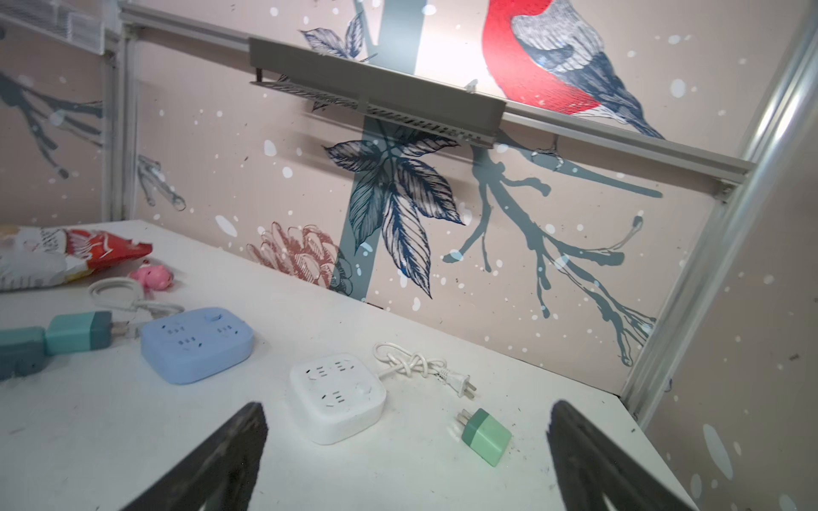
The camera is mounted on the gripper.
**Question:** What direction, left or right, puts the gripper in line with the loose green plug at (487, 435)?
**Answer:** right

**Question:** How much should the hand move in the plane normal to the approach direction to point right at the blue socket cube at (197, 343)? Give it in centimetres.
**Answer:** 24.1 centimetres to the left; 15.2 centimetres down

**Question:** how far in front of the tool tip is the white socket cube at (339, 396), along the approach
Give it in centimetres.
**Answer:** approx. 15.6 centimetres

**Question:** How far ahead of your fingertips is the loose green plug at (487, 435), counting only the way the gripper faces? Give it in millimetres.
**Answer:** approx. 144 millimetres

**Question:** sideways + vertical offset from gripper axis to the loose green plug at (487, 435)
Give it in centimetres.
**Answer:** 9.4 centimetres to the right; 24.1 centimetres down

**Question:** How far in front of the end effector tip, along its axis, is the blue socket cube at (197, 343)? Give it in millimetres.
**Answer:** approx. 192 millimetres

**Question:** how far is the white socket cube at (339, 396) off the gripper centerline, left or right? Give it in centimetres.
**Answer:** 7.4 centimetres to the left

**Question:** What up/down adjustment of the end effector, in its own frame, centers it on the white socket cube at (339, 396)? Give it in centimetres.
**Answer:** 19.3 centimetres down

